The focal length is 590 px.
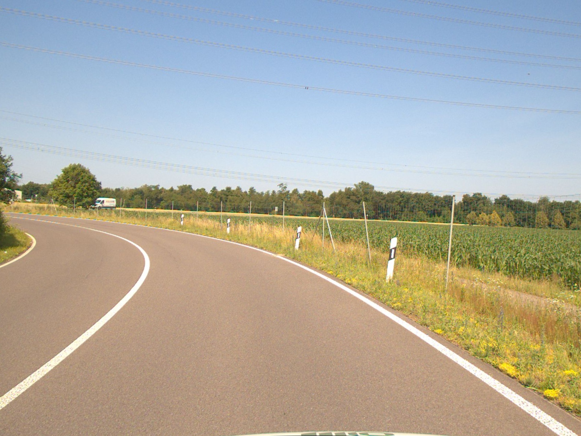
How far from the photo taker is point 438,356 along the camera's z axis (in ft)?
20.8

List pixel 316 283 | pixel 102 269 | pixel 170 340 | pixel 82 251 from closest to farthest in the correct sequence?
pixel 170 340 < pixel 316 283 < pixel 102 269 < pixel 82 251

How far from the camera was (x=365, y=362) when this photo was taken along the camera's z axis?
246 inches

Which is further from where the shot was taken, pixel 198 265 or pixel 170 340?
pixel 198 265

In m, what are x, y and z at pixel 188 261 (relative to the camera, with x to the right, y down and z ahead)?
(-3.29, 1.33, 19.12)

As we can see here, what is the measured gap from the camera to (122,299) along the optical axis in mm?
11015

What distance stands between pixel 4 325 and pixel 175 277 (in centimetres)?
620

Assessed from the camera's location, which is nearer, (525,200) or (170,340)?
(170,340)

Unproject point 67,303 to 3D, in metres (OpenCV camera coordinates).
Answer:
(-3.98, 1.45, 10.68)

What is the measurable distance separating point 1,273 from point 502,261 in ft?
56.2

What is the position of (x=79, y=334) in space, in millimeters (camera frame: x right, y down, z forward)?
(-2759, 1459, 7820)

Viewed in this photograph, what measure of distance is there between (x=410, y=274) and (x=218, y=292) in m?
4.48

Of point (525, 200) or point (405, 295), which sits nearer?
point (525, 200)

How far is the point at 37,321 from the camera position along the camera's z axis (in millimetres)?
9080

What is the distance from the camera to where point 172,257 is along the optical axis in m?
20.7

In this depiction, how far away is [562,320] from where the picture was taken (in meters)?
7.43

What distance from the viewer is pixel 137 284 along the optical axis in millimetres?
13319

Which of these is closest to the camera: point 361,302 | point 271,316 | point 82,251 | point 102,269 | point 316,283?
point 271,316

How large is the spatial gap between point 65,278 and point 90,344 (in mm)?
8089

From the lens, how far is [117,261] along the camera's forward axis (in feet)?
63.5

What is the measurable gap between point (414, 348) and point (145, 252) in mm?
17535

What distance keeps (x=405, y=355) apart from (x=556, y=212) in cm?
331

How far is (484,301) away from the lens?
30.5 feet
